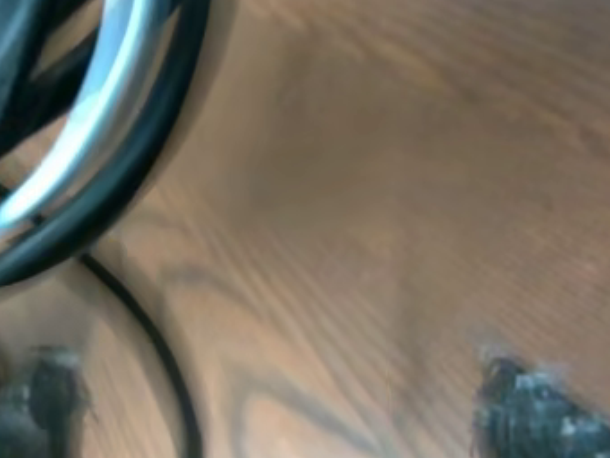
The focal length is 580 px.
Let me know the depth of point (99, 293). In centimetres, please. roughly 44.4 centimeters
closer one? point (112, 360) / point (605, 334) point (605, 334)
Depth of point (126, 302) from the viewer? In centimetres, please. roughly 42.4 centimeters
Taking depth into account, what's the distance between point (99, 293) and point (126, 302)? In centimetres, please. roughly 3.4 centimeters
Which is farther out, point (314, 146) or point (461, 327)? point (314, 146)
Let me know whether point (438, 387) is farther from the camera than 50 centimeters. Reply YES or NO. NO
